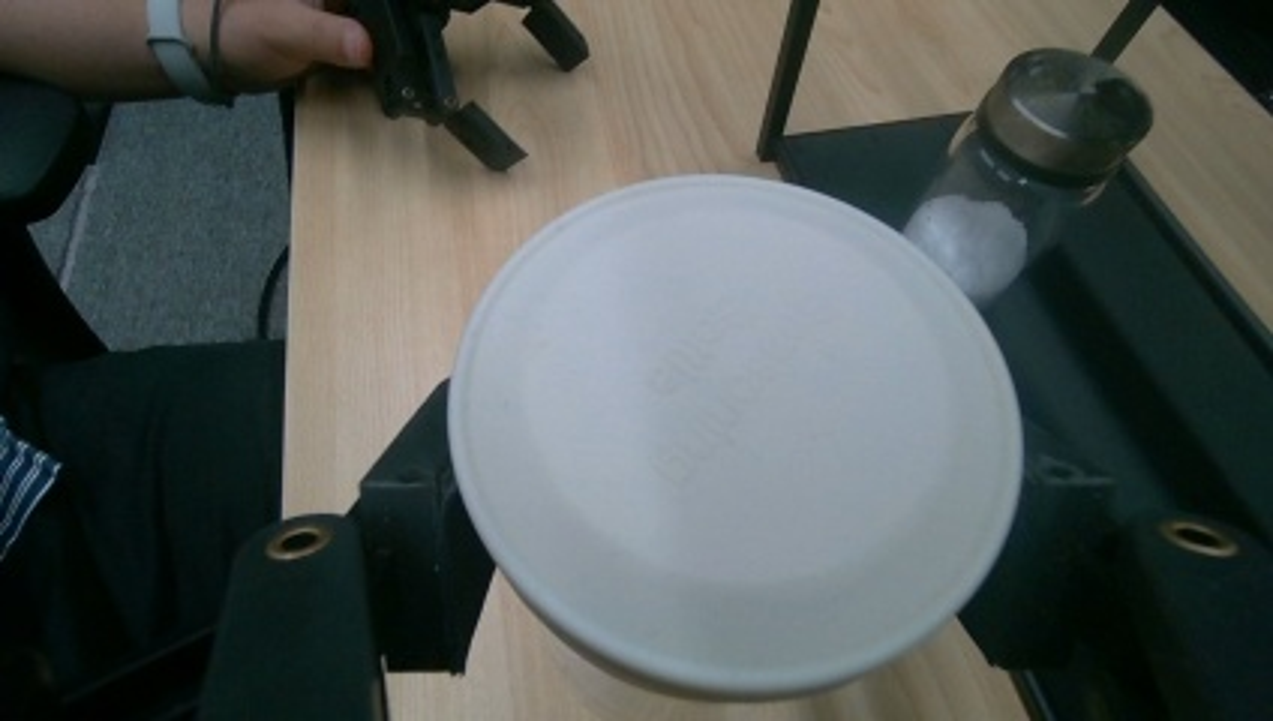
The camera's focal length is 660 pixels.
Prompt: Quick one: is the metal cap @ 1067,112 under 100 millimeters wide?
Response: Yes.

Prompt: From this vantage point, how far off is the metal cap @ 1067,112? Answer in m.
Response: I'd estimate 0.223 meters.

